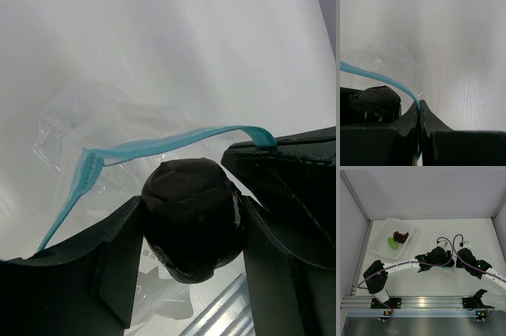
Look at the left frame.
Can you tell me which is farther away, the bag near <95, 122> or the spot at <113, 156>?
The bag near <95, 122>
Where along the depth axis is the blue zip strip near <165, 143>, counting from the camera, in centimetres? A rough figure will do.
~16 centimetres
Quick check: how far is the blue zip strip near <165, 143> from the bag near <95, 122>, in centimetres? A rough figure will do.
~13 centimetres
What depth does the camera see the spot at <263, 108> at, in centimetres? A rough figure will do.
~36 centimetres
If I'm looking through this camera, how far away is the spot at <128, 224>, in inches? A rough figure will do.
~4 inches
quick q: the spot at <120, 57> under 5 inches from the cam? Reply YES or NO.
NO
